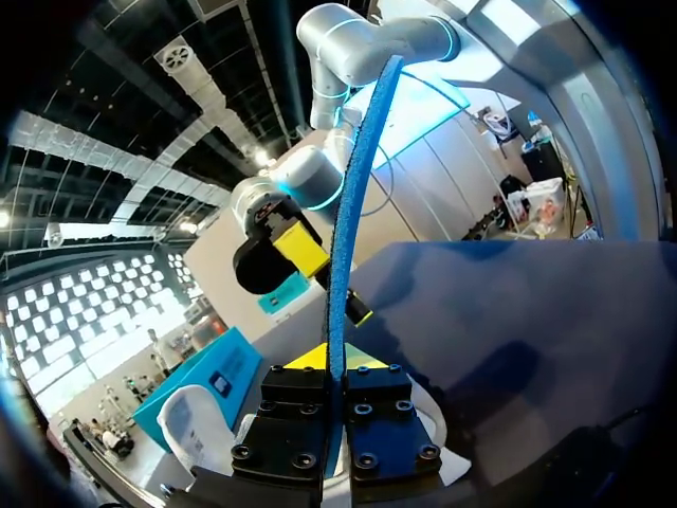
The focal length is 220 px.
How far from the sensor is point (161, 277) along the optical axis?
553.0cm

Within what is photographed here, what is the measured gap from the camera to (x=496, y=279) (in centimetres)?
26.4

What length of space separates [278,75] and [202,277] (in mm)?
4719

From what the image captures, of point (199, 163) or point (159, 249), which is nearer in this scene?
point (199, 163)

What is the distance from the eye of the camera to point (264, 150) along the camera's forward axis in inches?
229.59

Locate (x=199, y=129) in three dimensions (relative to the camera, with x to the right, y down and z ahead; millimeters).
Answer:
(-3011, -2843, 3613)

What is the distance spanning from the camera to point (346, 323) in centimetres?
50.2

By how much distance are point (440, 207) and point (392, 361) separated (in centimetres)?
225.2

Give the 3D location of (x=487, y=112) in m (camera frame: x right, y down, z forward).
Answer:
(1.858, -1.811, 1.845)

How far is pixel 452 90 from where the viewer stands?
1.204m

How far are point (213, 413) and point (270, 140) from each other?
7.037 meters

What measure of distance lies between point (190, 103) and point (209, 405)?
16.649 feet

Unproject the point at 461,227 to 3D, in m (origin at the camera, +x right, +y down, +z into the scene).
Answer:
(1.391, -0.360, 2.200)

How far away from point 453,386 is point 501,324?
3.55 inches

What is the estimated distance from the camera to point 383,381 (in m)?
0.075

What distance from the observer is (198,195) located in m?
5.522

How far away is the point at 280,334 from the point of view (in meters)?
0.770

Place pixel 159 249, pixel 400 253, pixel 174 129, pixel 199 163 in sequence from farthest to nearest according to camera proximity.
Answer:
pixel 159 249 → pixel 199 163 → pixel 174 129 → pixel 400 253

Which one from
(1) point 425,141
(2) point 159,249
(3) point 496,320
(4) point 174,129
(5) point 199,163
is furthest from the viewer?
(2) point 159,249

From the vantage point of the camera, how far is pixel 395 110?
1486mm

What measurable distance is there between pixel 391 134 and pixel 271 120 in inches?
202.79

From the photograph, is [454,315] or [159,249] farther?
[159,249]

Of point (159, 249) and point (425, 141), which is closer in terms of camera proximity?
point (425, 141)
